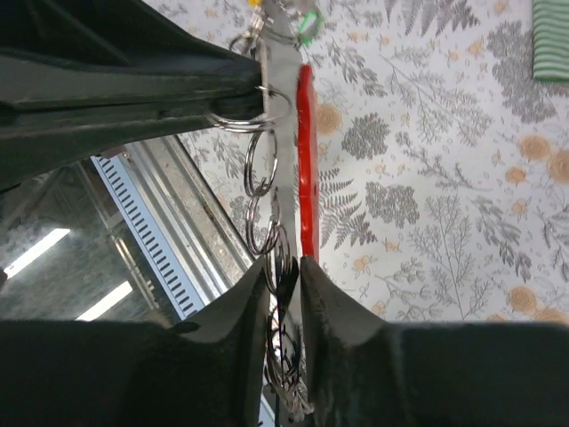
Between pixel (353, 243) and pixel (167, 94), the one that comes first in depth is pixel (167, 94).
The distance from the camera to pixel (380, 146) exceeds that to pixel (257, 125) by 338 millimetres.
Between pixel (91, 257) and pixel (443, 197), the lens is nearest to pixel (443, 197).
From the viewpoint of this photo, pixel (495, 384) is 31 millimetres away.
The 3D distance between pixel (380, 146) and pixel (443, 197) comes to 99 millimetres.
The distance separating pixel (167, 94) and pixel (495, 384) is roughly 96 millimetres.
